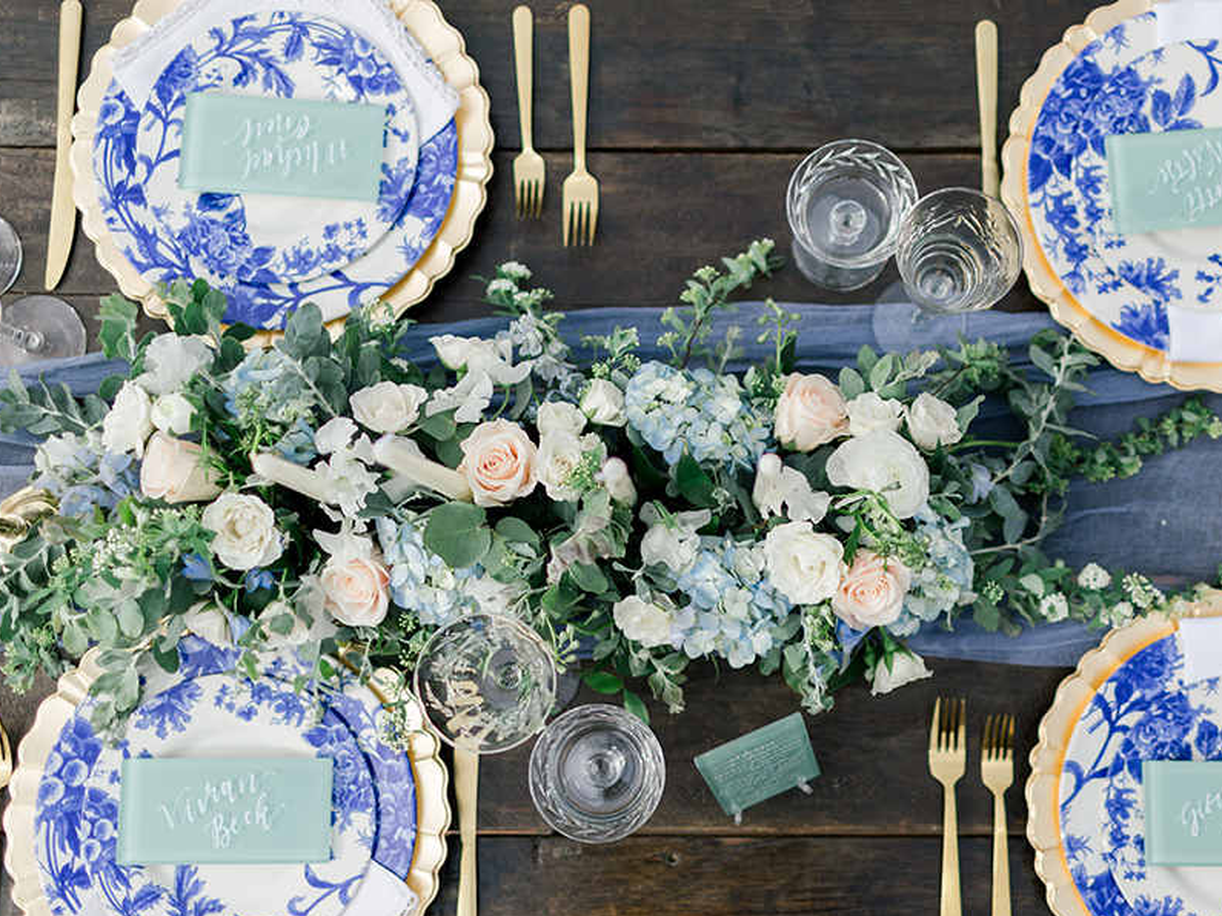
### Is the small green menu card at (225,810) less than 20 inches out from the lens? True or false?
false

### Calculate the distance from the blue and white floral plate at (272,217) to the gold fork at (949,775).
Best guess: 24.8 inches.

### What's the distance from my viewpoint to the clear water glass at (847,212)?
The depth is 33.3 inches.

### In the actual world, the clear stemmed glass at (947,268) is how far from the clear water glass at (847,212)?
Just about 3.4 inches.

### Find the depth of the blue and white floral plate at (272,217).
31.8 inches.

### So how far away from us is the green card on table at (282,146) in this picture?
Its depth is about 31.7 inches.

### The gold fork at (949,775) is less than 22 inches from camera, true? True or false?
false

